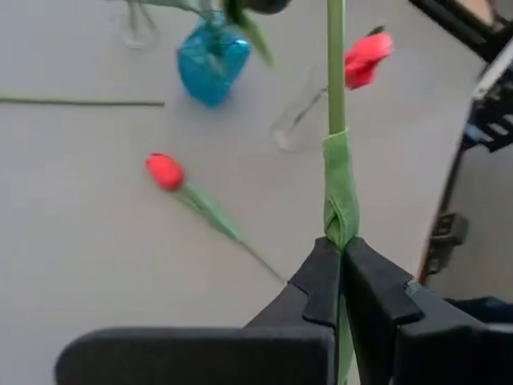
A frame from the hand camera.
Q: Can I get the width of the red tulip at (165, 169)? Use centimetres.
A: 3.1
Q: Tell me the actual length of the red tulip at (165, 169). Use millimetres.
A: 49
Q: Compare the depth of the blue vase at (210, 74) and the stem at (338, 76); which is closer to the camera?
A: stem
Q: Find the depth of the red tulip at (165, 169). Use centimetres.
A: 41.2
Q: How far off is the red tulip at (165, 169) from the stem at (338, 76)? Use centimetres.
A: 35.6
